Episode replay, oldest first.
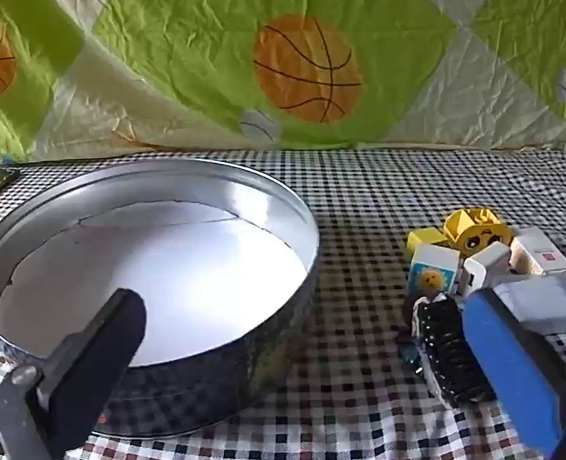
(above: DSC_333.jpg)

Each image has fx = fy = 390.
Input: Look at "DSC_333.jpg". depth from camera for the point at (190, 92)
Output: around 20.0 inches
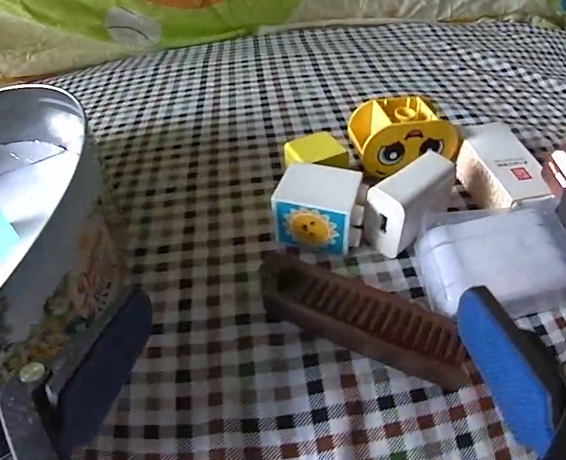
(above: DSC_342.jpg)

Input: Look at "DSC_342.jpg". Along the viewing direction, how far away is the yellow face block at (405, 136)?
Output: around 8.1 inches
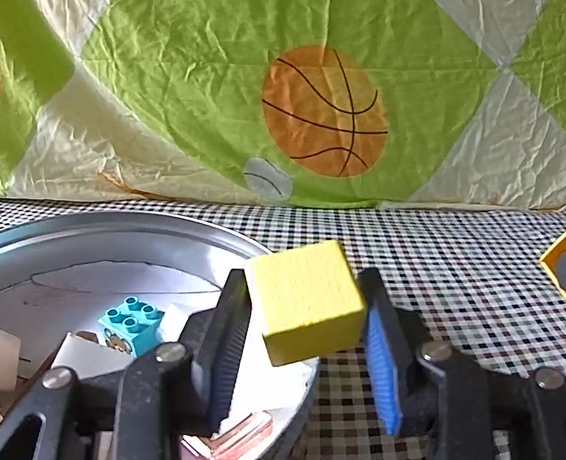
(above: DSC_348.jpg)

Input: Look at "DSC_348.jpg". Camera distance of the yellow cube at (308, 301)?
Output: around 4.0 inches
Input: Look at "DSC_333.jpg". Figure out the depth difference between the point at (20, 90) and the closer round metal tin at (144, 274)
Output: around 5.6 inches
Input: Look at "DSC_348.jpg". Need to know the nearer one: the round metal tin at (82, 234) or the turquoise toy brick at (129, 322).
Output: the turquoise toy brick
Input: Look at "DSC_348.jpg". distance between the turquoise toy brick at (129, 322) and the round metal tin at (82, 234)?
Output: around 5.2 inches
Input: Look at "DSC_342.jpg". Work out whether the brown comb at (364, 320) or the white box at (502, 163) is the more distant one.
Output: the white box
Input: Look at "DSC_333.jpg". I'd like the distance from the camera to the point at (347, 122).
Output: around 21.5 inches
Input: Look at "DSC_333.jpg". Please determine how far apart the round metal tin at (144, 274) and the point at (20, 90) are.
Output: around 15.7 inches
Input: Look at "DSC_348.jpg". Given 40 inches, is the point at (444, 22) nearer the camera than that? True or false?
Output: true
